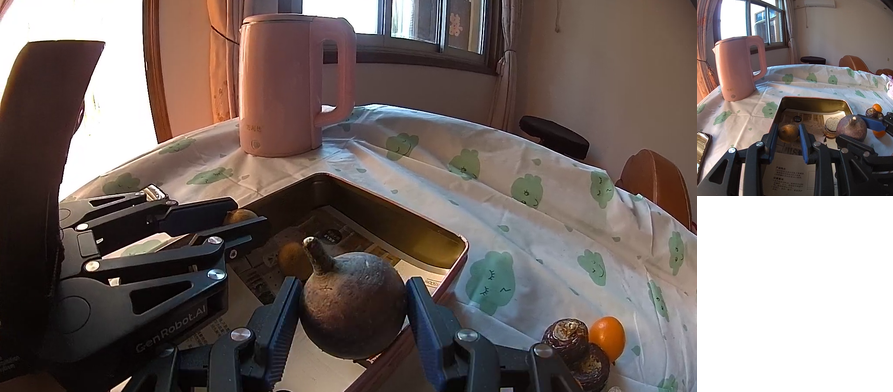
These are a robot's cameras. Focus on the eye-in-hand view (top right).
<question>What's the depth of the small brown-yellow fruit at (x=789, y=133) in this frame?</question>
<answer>The small brown-yellow fruit at (x=789, y=133) appears at a camera distance of 105 millimetres.</answer>
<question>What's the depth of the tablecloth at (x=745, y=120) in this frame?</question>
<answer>The tablecloth at (x=745, y=120) appears at a camera distance of 195 millimetres.</answer>
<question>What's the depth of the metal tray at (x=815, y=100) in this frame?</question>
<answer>The metal tray at (x=815, y=100) appears at a camera distance of 202 millimetres.</answer>
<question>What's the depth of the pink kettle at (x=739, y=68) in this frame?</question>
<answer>The pink kettle at (x=739, y=68) appears at a camera distance of 242 millimetres.</answer>
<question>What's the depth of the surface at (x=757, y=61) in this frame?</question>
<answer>The surface at (x=757, y=61) appears at a camera distance of 1244 millimetres.</answer>
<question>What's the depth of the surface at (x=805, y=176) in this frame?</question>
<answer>The surface at (x=805, y=176) appears at a camera distance of 100 millimetres.</answer>
